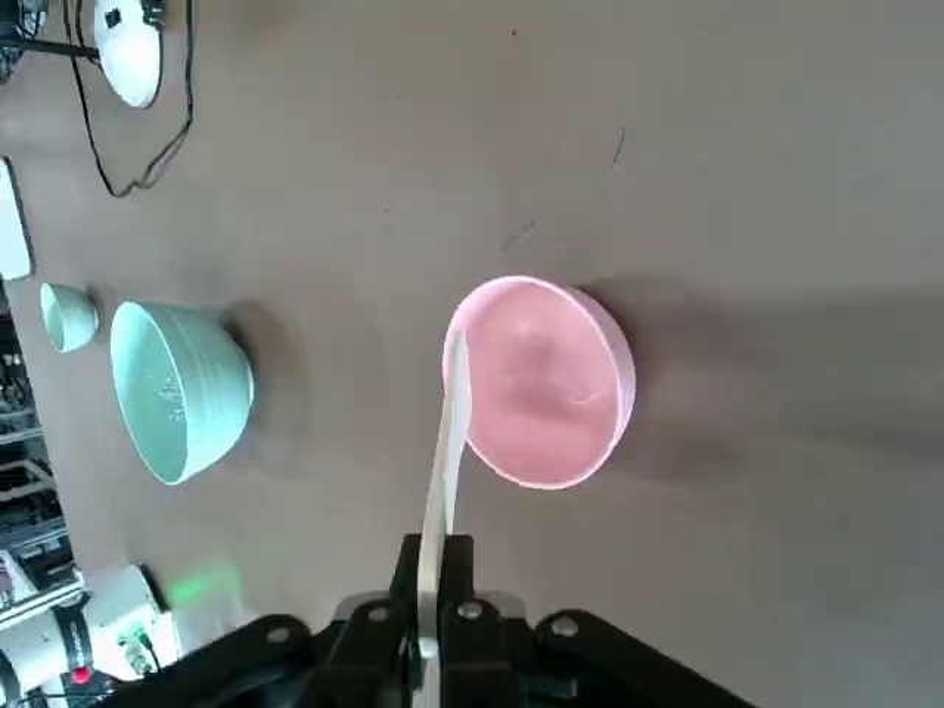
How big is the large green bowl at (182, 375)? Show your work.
Physical size ≈ 17.3 cm
Edges: (151, 305), (214, 462)
Apparent size = √((214 − 151)² + (462 − 305)²) = 169 px
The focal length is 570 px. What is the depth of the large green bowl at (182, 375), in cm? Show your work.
Depth = focal length × physical size ÷ apparent size = 570 × 17.3 ÷ 169 = 58.3 cm
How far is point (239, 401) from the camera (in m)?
0.61
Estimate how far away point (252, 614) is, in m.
0.78
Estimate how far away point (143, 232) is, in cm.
77.7
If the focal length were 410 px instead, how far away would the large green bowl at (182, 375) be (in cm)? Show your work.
Depth = focal length × physical size ÷ apparent size = 410 × 17.3 ÷ 169 = 42.0 cm
